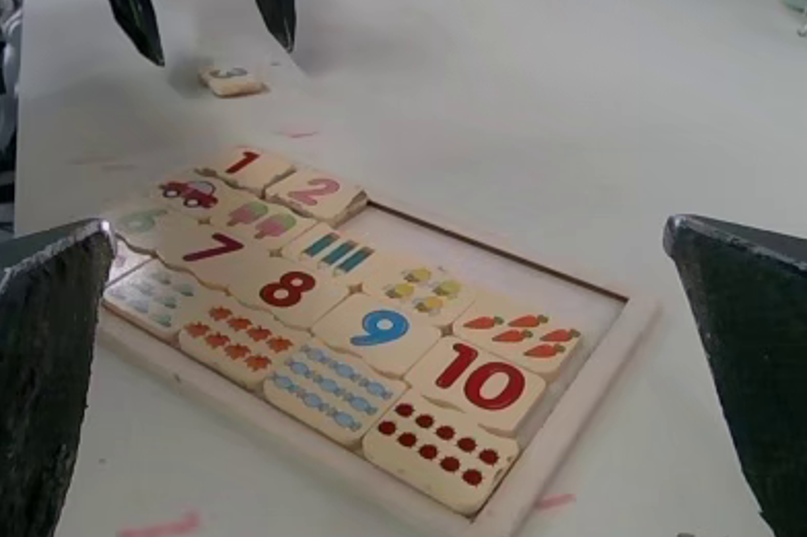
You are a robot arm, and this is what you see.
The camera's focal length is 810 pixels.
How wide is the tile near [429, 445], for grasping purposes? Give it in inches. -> 1.3
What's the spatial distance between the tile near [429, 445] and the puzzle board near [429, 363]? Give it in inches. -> 1.3
